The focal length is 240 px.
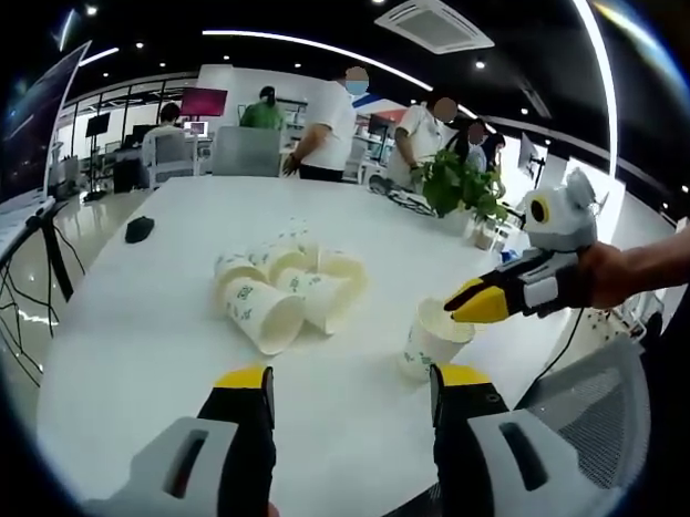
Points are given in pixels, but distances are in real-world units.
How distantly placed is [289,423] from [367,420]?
79 millimetres

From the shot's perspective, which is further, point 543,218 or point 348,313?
point 348,313

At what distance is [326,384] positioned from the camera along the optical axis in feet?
0.750

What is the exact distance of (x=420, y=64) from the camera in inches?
114.88

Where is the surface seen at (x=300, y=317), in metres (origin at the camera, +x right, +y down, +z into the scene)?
(-0.052, 0.068, 0.263)

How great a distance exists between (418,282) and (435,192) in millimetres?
516

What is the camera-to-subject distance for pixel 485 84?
8.883 ft

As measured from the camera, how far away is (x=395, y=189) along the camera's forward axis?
132.2cm

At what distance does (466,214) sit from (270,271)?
80.8 cm

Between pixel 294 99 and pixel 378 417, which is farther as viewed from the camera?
pixel 294 99

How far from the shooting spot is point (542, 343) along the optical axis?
0.330 metres

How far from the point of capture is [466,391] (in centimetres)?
7.2

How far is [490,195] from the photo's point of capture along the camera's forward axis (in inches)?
28.87

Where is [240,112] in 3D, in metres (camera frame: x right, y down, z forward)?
(-1.877, -2.595, 3.263)

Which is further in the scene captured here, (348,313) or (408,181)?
(408,181)

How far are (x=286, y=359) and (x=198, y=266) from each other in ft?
0.786

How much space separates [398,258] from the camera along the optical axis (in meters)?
0.536

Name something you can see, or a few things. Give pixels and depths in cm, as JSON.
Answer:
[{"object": "white table", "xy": [157, 326], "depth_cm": 22.5}]
